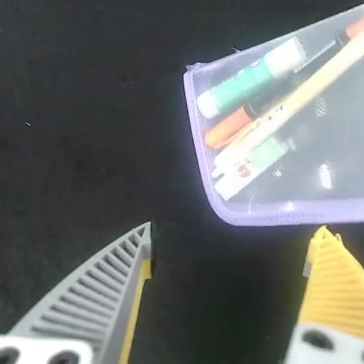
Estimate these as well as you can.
So how far away from us is the spot at (29, 42) in this picture, in inches? Use a full sentence. The distance between the camera and the spot at (29, 42) comes out to 10.4 inches.
Which is farther out, the spot at (77, 118) or the spot at (108, 264)? Use a full sentence. When the spot at (77, 118) and the spot at (108, 264) are compared by camera distance, the farther is the spot at (77, 118).
Which is at a greater distance from the camera, the spot at (15, 282) or the spot at (137, 272)? Use a full sentence. Between the spot at (15, 282) and the spot at (137, 272), the more distant from the lens is the spot at (15, 282).
How much is the distance from the spot at (84, 202) to the spot at (108, 264), in inches? Use a full sentence. The distance of the spot at (84, 202) from the spot at (108, 264) is about 6.0 inches.
What's the length of the vector from the spot at (15, 282) to the spot at (137, 272), in inches? Use a full sentence. The direct distance between the spot at (15, 282) and the spot at (137, 272) works out to 7.3 inches.
I want to know how far the spot at (12, 25) is from the spot at (77, 118). Use inches. Use a full sentence. Taking depth into account, the spot at (12, 25) and the spot at (77, 118) are 3.5 inches apart.
Check whether the distance from the camera to the spot at (84, 202) is below 8 inches. Yes or no? no
